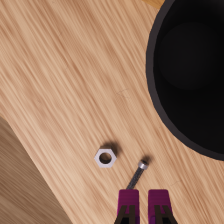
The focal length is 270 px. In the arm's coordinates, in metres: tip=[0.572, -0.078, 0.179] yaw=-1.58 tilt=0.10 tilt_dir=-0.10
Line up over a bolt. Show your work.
Bolt: at (137, 173)
Where the gripper would land: (138, 146)
Offset right in the image ≈ 0.000 m
Offset up in the image ≈ -0.022 m
Image right, in the arm's axes = (cos(yaw), sin(yaw)) = (cos(-1.58), sin(-1.58)) = (-0.009, -1.000)
Image up, in the arm's axes = (-sin(yaw), cos(yaw)) = (1.000, -0.009)
Move = offset right * image right + offset up * image up = 0.000 * (-0.009, -1.000) + (-0.022) * (1.000, -0.009) = (-0.022, 0.000) m
Target = tip + move = (0.572, -0.078) + (-0.022, 0.000) = (0.550, -0.078) m
Distance to move = sqrt((-0.022)^2 + 0.000^2) = 0.022 m
Already lined up (within 0.02 m)? 0.022 >= 0.02, so no
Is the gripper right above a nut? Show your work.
Nut: at (105, 162)
Where the gripper would land: (138, 146)
Offset right in the image ≈ -0.027 m
Offset up in the image ≈ -0.012 m
Image right, in the arm's axes = (cos(yaw), sin(yaw)) = (cos(-1.58), sin(-1.58)) = (-0.009, -1.000)
Image up, in the arm's axes = (-sin(yaw), cos(yaw)) = (1.000, -0.009)
Move = offset right * image right + offset up * image up = -0.027 * (-0.009, -1.000) + (-0.012) * (1.000, -0.009) = (-0.012, 0.027) m
Target = tip + move = (0.572, -0.078) + (-0.012, 0.027) = (0.560, -0.051) m
Distance to move = sqrt((-0.012)^2 + 0.027^2) = 0.030 m
Lined up (within 0.02 m)? 0.030 >= 0.02, so no
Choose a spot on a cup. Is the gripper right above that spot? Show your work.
Cup: at (220, 76)
Where the gripper would land: (138, 146)
Offset right in the image ≈ 0.062 m
Offset up in the image ≈ 0.060 m
Image right, in the arm's axes = (cos(yaw), sin(yaw)) = (cos(-1.58), sin(-1.58)) = (-0.009, -1.000)
Image up, in the arm's axes = (-sin(yaw), cos(yaw)) = (1.000, -0.009)
Move = offset right * image right + offset up * image up = 0.062 * (-0.009, -1.000) + 0.060 * (1.000, -0.009) = (0.059, -0.063) m
Target = tip + move = (0.572, -0.078) + (0.059, -0.063) = (0.631, -0.141) m
Distance to move = sqrt(0.059^2 + (-0.063)^2) = 0.086 m
Lined up (within 0.02 m)? 0.086 >= 0.02, so no
